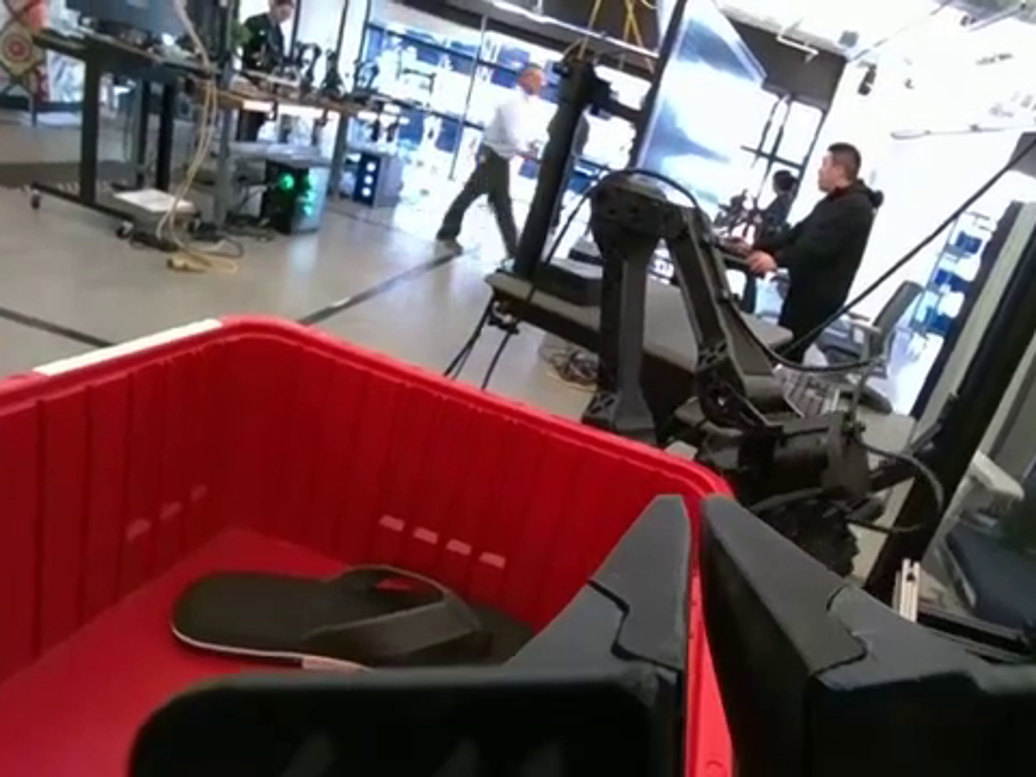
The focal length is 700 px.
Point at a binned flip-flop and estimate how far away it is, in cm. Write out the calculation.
Location: (318, 616)
Edge pixels: (173, 616), (508, 616)
Apparent span = 508 - 173 = 335 px
Physical span ≈ 25.3 cm
Distance = focal length × physical span / apparent span = 700 × 25.3 / 335 = 52.9 cm
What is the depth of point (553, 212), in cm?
129.2
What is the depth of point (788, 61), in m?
5.44
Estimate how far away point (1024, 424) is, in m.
2.04
